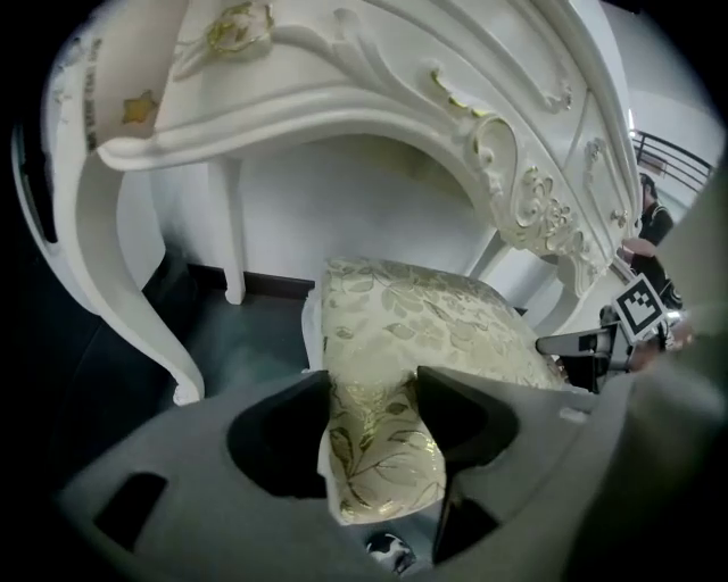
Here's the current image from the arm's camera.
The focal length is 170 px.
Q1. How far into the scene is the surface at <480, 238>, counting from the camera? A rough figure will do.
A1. 60 cm.

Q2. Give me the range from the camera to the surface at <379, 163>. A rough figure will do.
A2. 40 cm.

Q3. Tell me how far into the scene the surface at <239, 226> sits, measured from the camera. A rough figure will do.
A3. 41 cm.

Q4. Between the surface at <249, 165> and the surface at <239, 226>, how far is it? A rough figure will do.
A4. 17 cm.

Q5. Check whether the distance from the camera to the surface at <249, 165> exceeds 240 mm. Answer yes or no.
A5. Yes.

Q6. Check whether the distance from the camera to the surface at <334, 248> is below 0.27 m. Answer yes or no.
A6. No.

